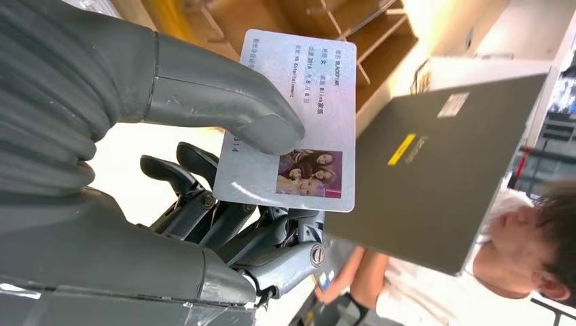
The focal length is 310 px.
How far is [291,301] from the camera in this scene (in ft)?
1.785

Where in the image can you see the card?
(323, 122)

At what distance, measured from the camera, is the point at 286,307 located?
1.776ft

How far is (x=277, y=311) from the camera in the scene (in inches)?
20.89
